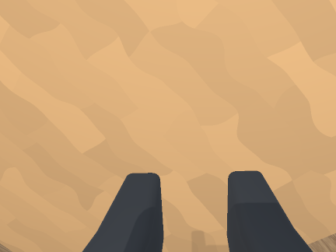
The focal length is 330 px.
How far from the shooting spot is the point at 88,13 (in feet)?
0.726

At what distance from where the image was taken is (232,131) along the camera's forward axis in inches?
9.76

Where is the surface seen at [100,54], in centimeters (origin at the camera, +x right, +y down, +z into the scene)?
(-4.7, -5.0, 23.5)

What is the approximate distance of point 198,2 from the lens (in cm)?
20.5

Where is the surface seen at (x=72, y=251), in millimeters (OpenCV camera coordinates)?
(-102, 133, 357)

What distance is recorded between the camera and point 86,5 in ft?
0.717

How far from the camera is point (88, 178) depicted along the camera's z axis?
0.298m

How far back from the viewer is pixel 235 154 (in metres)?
0.258

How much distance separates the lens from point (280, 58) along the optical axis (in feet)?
0.699

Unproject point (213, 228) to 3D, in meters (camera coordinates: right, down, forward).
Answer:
(0.043, 0.097, 0.305)

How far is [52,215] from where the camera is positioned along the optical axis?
1.091 feet

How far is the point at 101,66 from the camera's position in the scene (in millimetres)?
239
